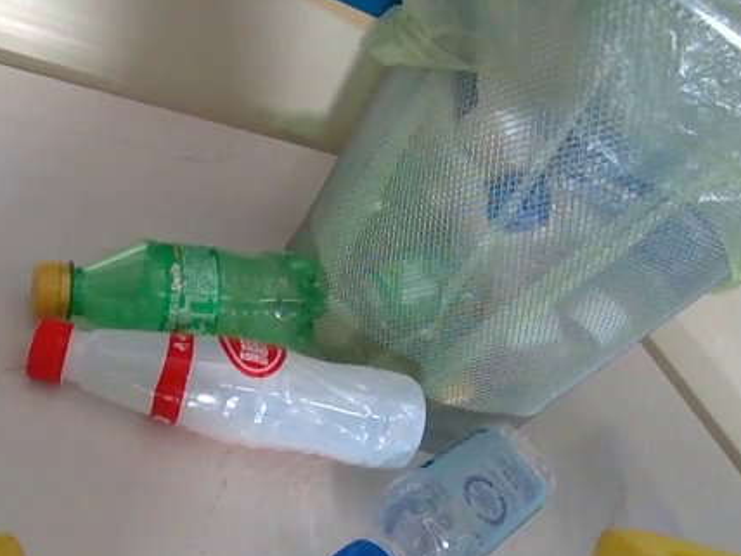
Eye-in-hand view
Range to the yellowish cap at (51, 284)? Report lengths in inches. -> 13.6 inches
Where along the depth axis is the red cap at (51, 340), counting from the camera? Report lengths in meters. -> 0.320 meters
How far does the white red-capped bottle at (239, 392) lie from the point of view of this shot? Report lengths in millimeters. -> 334 millimeters
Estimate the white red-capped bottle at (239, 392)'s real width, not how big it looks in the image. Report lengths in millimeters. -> 52 millimeters
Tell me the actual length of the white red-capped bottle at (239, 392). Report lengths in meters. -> 0.203 meters
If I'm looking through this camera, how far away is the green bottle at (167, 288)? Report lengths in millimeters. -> 351 millimeters
